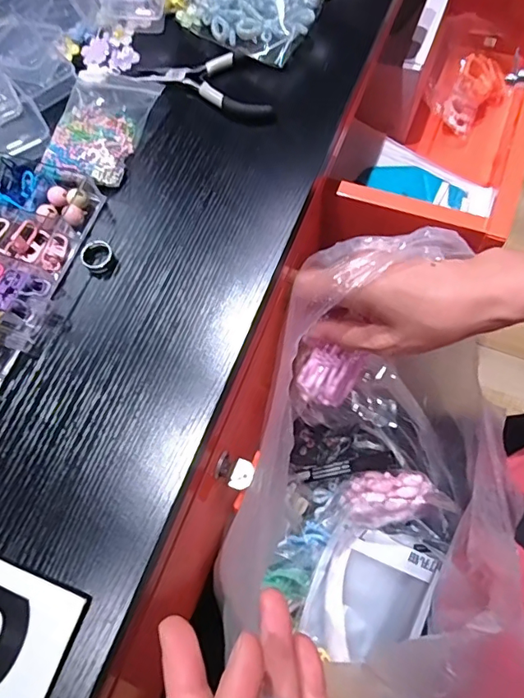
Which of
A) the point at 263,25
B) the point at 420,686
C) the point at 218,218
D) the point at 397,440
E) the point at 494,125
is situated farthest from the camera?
the point at 494,125

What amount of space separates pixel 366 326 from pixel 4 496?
24.6 centimetres

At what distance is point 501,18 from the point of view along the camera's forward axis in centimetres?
55.6

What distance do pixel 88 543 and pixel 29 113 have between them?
12.05 inches

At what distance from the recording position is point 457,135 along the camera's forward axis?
55.7 centimetres

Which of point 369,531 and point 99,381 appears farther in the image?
point 369,531

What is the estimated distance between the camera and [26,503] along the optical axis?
0.27m

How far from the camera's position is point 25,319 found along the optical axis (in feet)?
0.97

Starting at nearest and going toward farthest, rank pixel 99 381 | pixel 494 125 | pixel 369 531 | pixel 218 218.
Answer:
1. pixel 99 381
2. pixel 218 218
3. pixel 369 531
4. pixel 494 125

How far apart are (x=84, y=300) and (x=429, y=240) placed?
0.749ft

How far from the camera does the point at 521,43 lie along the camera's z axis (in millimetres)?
570

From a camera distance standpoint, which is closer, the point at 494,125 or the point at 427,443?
the point at 427,443

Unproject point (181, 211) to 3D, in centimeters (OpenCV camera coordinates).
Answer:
(-5.4, -9.3, 32.9)

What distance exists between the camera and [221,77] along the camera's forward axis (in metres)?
0.37

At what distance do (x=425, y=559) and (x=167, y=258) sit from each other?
1.045 feet

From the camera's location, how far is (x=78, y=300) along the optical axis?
31.1 centimetres

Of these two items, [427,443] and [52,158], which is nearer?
[52,158]

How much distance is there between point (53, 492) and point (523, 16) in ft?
2.21

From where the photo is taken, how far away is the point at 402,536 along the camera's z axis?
0.41 meters

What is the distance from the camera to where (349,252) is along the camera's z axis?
320mm

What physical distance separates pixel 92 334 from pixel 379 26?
0.37 m

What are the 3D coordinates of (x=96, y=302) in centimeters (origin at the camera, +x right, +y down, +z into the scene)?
(-10.6, -3.0, 31.0)

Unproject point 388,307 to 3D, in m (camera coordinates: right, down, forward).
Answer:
(0.081, -0.027, 0.310)
